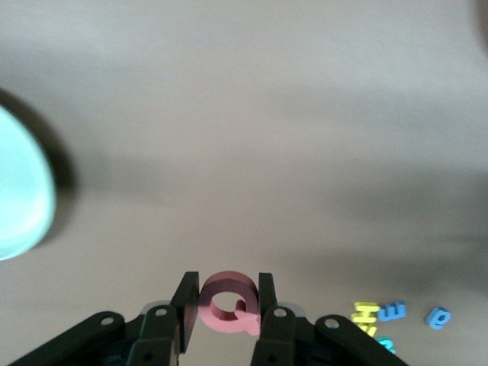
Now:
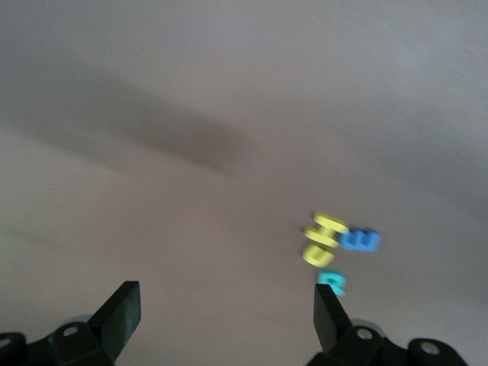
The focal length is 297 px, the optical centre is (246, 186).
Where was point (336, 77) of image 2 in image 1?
[337, 222]
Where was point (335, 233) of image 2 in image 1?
[372, 313]
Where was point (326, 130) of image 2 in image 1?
[342, 252]
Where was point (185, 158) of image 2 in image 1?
hidden
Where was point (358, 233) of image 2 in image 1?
[389, 308]
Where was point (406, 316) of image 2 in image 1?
[452, 355]
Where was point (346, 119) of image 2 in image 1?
[352, 242]
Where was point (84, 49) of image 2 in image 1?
[174, 254]
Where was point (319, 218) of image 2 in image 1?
[358, 307]
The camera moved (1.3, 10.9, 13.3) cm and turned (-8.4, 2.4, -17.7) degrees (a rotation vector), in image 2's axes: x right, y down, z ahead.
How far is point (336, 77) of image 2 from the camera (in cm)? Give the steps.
Match in image 1: (337, 222)
Lens distortion: small
Without the rotation = (337, 222) rotated by (8.4, -2.4, 17.7) degrees = (314, 202)
Shift in y = 202 - 77 = 125 px
Pixels from centre = 202 - 186 = 16 px
Depth = (focal length × move down - pixels from centre × move ahead) / shift = (297 × 10.9 - 16 × 13.3) / 125 = (3237.3 - 212.8) / 125 = 3024.5 / 125 = 24.2 cm
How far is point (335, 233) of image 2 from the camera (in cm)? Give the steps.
Match in image 1: (372, 313)
Lens distortion: small
Without the rotation = (372, 313) rotated by (8.4, -2.4, 17.7) degrees = (316, 291)
Shift in y = 291 - 233 = 58 px
Pixels from centre = 291 - 186 = 105 px
Depth = (focal length × move down - pixels from centre × move ahead) / shift = (297 × 10.9 - 105 × 13.3) / 58 = (3237.3 - 1396.5) / 58 = 1840.8 / 58 = 31.7 cm
